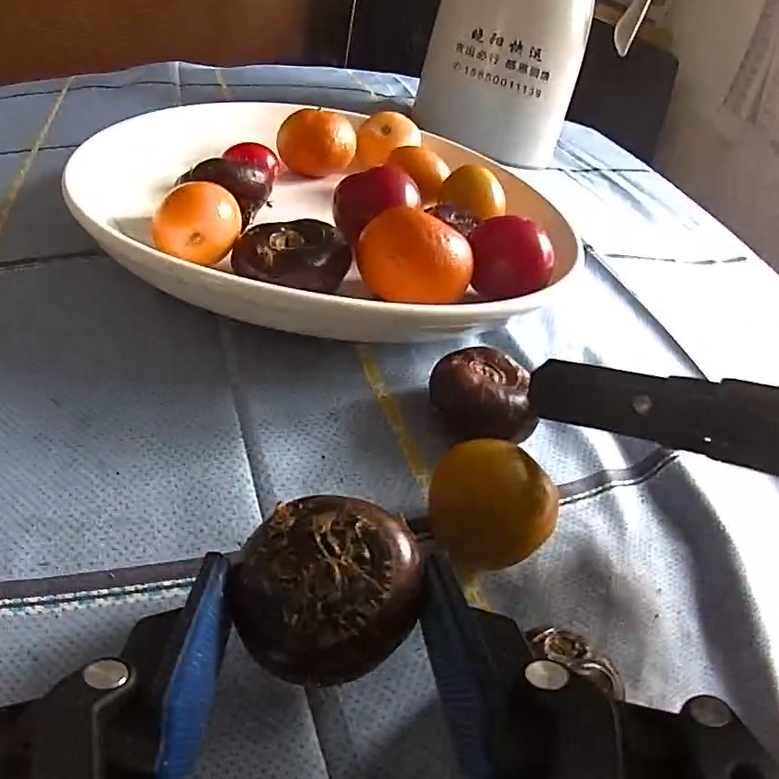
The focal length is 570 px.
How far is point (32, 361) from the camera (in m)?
0.185
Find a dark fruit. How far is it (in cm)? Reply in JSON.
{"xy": [324, 594], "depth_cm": 10.6}
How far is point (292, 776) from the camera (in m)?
0.110
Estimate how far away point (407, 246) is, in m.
0.195
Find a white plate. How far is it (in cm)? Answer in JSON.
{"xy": [115, 179], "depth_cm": 25.1}
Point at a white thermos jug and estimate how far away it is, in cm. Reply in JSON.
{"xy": [513, 22], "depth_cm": 34.9}
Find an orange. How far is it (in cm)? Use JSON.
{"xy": [411, 258], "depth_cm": 19.5}
